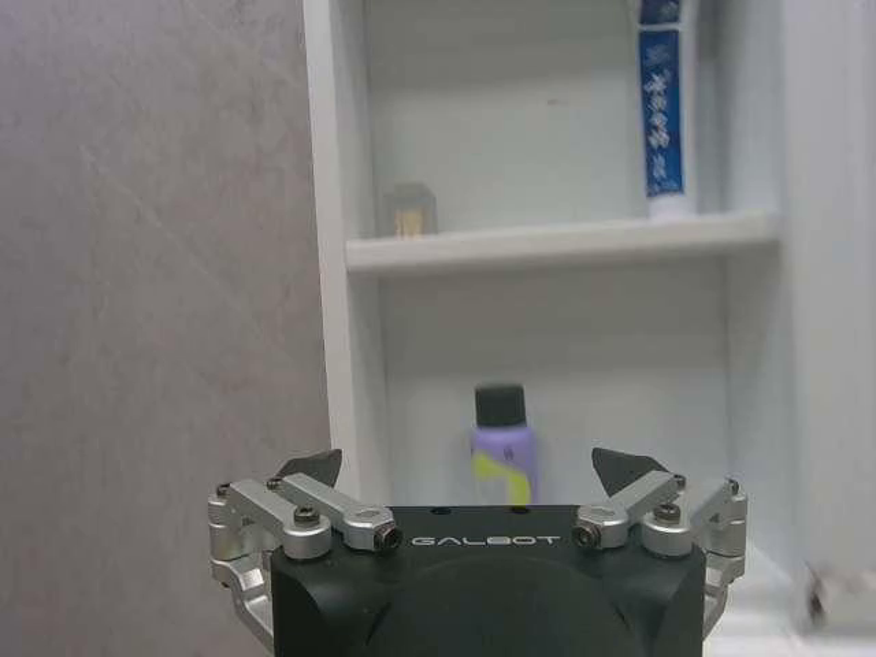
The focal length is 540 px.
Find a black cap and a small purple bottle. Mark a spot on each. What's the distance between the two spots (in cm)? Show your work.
Black cap: at (500, 404), depth ≈ 35.4 cm
Small purple bottle: at (503, 441), depth ≈ 35.2 cm
Offset in the image plane ≈ 2.4 cm
Depth offset = 35.4 − 35.2 = 0.2 cm
Straight-line distance = √(offset in the image plane² + depth offset²) = √(2.4² + 0.2²) = 2.4 cm
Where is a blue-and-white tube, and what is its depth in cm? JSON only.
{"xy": [664, 23], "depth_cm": 36.9}
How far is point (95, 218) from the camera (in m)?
0.471
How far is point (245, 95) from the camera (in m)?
0.448
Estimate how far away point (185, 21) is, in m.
0.452
